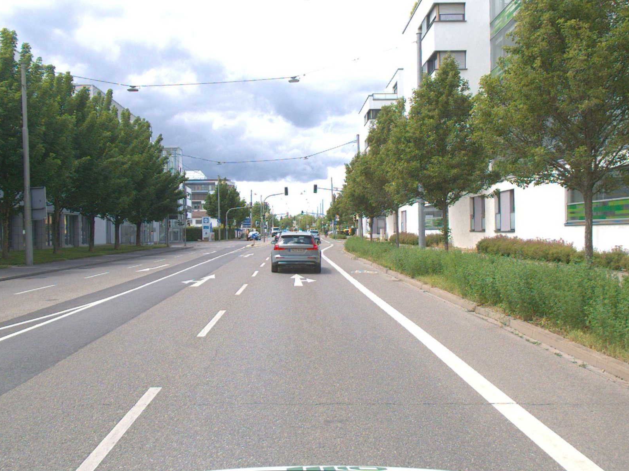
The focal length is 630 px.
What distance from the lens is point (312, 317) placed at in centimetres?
1094

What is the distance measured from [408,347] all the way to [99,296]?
9.40m

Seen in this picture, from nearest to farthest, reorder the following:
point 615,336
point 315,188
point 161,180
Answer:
1. point 615,336
2. point 161,180
3. point 315,188

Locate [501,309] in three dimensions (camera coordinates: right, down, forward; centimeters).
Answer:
(319, 121, 1089)

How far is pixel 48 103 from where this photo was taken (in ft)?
114

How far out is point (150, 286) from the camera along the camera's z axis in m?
17.6

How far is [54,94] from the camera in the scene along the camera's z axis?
40.3 m

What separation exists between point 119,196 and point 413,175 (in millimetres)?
34146

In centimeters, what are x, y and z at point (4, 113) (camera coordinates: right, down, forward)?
(-1578, -592, 3198)

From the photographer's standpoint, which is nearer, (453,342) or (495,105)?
(453,342)

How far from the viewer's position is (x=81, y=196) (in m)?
41.5

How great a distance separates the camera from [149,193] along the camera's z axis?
58.3 metres

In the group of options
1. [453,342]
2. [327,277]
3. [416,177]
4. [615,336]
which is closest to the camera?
[615,336]

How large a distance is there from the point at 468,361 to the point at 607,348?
5.46 ft

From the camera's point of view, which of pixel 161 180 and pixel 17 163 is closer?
pixel 17 163

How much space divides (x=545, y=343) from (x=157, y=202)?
56.0 metres

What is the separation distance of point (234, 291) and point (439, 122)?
1053 cm

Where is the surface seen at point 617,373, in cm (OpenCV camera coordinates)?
(324, 141, 686)

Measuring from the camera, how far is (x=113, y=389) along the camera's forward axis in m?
6.18

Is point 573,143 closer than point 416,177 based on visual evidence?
Yes

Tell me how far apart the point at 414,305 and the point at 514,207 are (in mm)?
25782

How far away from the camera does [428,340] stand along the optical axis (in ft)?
28.8

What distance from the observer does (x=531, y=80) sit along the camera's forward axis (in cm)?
1117
